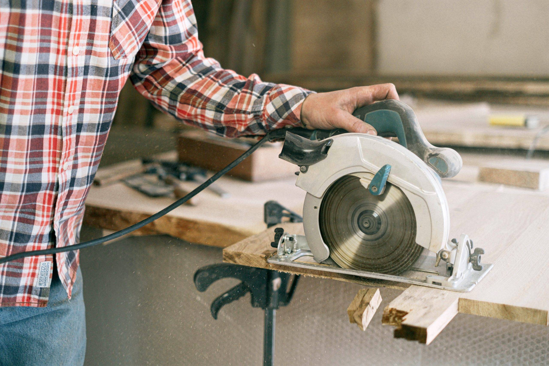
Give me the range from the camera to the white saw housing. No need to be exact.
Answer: Around 1.08m
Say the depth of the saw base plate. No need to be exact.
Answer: Around 1.08m
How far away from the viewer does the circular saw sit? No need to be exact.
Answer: Around 1.09m
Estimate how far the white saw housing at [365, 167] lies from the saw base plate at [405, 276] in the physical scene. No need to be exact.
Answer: Around 0.16m
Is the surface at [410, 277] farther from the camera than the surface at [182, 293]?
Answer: No
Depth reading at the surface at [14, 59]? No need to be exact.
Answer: Around 1.11m
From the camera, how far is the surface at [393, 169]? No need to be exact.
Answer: Around 1.06m
